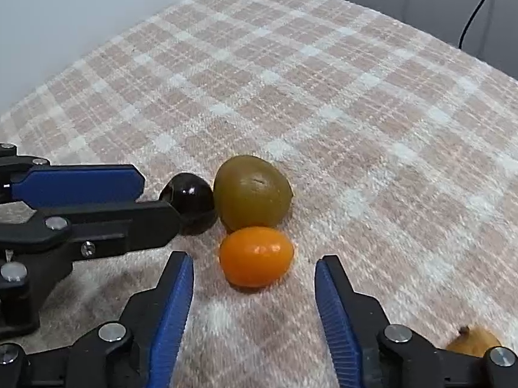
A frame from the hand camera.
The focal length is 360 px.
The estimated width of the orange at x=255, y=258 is 1.1 inches.
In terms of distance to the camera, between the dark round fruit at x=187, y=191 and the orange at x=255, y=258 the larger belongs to the dark round fruit.
